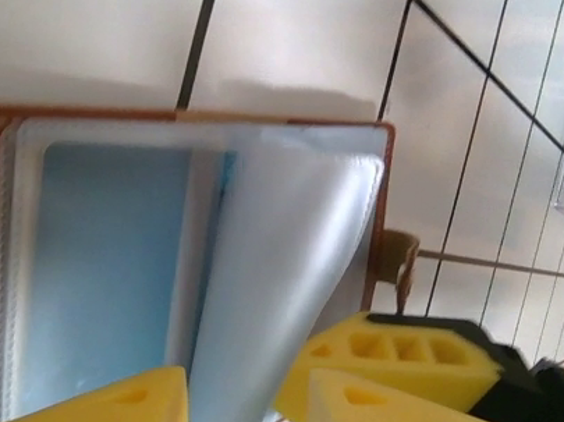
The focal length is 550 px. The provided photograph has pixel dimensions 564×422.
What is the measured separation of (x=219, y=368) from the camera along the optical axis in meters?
0.14

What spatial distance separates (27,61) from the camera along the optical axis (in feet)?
0.34

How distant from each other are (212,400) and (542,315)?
18.21 inches

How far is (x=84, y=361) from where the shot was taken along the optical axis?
0.13 metres

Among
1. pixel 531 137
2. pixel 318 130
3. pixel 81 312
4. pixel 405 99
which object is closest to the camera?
pixel 81 312

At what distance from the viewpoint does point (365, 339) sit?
0.543ft

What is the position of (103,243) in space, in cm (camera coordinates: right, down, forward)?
(-4.1, 0.7, 12.4)

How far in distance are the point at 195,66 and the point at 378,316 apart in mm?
94

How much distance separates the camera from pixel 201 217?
0.472ft

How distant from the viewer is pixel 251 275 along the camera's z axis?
0.462 ft

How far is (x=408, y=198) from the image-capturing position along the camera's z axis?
25.3 centimetres

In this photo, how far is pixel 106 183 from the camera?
121 mm

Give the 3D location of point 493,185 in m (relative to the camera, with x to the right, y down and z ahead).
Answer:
(0.127, -0.015, 0.341)

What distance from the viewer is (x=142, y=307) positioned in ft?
0.45

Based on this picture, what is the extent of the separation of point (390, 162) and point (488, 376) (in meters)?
0.10

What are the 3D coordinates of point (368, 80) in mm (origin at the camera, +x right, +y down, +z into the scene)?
(32, -48, 205)

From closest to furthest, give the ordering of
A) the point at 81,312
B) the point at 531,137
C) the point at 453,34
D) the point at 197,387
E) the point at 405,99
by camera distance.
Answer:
1. the point at 81,312
2. the point at 197,387
3. the point at 405,99
4. the point at 453,34
5. the point at 531,137

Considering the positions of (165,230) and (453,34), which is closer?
(165,230)

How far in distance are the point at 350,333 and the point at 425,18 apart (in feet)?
0.45

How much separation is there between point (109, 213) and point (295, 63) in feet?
0.26

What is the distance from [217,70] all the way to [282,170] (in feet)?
0.11

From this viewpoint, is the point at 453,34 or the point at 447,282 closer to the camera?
the point at 453,34

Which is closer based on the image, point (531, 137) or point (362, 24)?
point (362, 24)
